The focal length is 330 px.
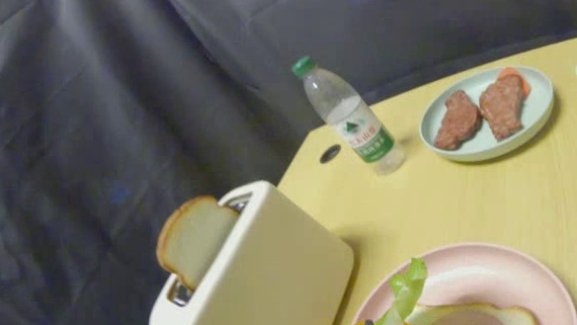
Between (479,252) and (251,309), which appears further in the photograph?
(251,309)

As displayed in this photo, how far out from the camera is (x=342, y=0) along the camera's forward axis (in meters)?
0.67

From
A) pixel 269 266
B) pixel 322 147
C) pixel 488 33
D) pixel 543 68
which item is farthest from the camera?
pixel 322 147

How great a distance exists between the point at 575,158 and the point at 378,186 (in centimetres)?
28.8

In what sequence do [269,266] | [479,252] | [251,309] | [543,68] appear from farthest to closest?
[543,68], [269,266], [251,309], [479,252]

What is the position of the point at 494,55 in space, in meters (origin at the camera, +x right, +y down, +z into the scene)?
(0.426, -0.287, 0.592)

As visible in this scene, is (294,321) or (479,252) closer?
(479,252)

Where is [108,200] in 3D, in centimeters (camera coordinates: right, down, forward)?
(-43.7, 8.7, 70.5)

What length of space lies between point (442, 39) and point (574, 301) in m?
0.65

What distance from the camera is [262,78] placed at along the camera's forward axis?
90.6 centimetres

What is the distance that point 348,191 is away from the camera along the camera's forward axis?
531 mm

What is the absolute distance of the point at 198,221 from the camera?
0.30m

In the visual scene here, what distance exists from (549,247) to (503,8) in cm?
57.4

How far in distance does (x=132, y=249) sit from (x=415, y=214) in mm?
649

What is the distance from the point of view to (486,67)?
1.832 ft

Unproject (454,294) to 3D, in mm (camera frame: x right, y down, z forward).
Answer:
(142, 136, 247)

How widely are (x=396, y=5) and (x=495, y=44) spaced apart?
0.777 ft

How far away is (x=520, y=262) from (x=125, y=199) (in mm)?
781

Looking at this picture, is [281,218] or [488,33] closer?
[281,218]

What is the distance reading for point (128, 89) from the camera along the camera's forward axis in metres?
0.76

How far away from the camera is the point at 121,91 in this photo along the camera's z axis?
0.75 metres

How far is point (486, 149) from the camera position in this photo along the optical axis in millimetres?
336

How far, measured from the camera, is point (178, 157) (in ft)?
2.67
